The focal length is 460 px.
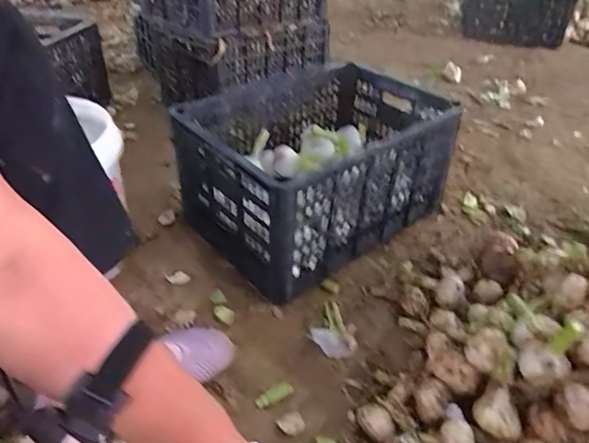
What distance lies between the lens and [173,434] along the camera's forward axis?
315mm

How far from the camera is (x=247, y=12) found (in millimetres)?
1175

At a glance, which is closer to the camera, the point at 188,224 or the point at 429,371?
the point at 429,371

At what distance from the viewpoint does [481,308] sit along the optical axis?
69.7 centimetres

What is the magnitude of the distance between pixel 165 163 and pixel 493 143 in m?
0.887

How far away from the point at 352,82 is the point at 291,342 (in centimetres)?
60.1

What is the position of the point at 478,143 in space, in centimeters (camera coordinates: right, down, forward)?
(52.1, -22.1, 129.2)

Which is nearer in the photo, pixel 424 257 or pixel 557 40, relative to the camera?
pixel 424 257

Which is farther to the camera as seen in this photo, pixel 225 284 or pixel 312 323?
pixel 225 284

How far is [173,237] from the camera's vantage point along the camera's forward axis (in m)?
0.871

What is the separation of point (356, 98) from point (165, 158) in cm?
47.3

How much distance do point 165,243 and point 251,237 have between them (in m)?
0.233

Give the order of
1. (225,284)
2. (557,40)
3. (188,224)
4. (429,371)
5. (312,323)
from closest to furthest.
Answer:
(429,371) → (312,323) → (225,284) → (188,224) → (557,40)

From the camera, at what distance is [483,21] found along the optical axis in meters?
2.271

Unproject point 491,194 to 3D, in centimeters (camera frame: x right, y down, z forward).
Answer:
(44.8, -6.3, 104.1)

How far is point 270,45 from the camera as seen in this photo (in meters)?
1.227

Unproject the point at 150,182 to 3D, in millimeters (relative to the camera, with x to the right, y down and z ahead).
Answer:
(-342, -92, 1090)

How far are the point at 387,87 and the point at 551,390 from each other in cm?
65.0

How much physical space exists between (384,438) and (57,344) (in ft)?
1.309

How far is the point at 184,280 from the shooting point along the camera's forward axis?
0.769 m

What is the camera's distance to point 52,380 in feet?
1.007

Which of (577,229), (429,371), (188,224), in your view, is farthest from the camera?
(577,229)

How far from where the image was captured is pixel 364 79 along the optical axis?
976mm
